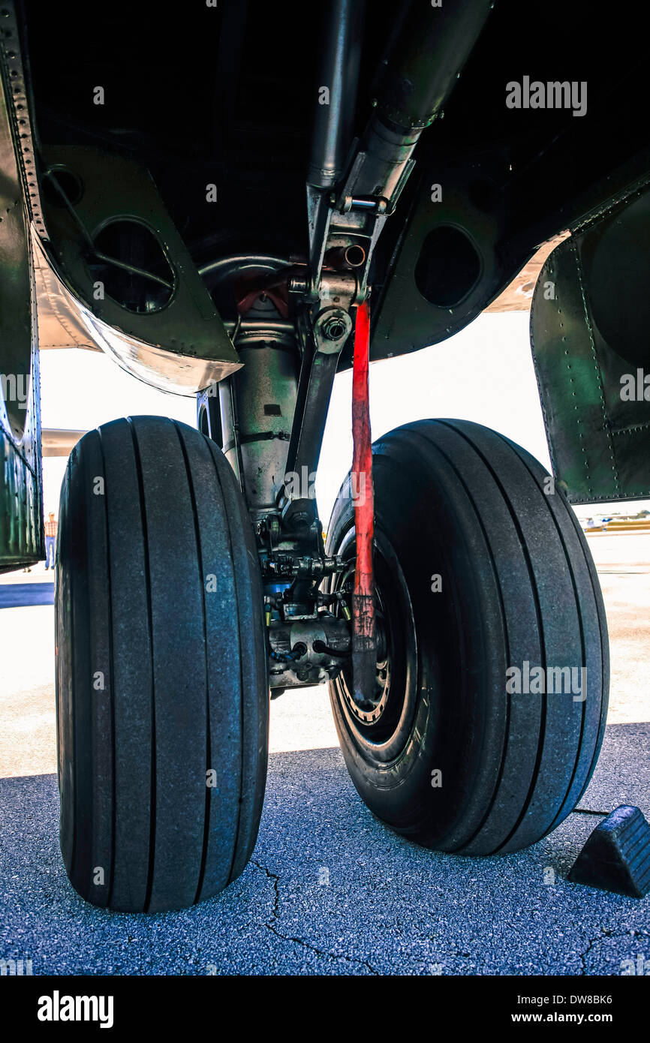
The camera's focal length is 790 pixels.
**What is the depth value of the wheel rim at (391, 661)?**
1.59 metres

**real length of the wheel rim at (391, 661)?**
0.47 metres

